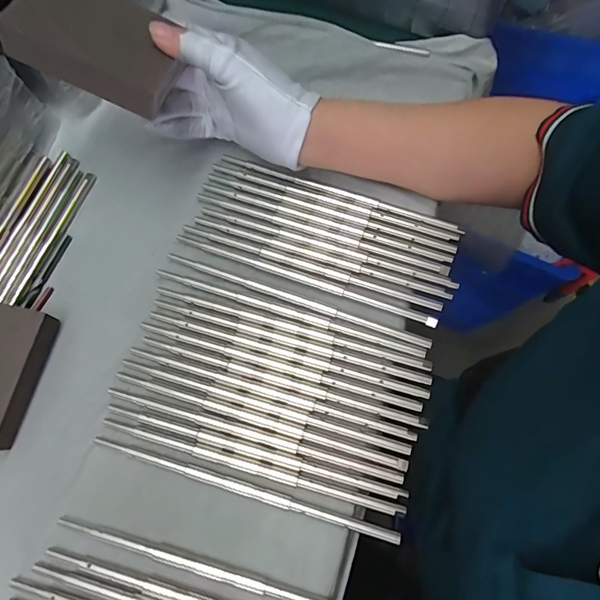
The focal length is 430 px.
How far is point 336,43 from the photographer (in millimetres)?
388

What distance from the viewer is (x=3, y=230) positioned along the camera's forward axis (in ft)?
1.132

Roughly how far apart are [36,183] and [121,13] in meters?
0.159

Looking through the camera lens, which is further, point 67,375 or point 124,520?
point 67,375

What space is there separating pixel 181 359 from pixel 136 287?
7.6 cm

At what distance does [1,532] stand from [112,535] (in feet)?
0.252

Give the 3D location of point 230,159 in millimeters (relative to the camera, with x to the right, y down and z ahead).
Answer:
(-60, -122, 371)

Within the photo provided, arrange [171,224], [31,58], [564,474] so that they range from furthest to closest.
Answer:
[171,224] → [31,58] → [564,474]

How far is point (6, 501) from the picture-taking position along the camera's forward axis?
29.1cm

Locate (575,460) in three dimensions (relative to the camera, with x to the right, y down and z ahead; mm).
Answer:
(127, 74, 197)

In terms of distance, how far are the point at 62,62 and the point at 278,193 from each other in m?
0.172

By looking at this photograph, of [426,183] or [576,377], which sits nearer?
[576,377]

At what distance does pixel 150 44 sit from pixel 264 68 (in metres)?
0.077

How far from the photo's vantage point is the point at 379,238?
1.118ft

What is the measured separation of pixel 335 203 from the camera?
0.352m

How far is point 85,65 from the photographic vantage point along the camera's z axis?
283mm

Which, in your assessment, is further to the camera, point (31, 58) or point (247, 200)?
point (247, 200)

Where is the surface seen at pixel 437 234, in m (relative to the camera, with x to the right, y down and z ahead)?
(0.109, -0.052, 0.340)

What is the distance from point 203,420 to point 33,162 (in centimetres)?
27.4

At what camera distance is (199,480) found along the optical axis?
0.946 feet

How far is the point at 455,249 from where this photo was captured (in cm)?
33.6

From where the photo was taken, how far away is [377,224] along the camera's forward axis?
0.345 meters

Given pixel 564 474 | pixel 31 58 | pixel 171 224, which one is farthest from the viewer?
pixel 171 224
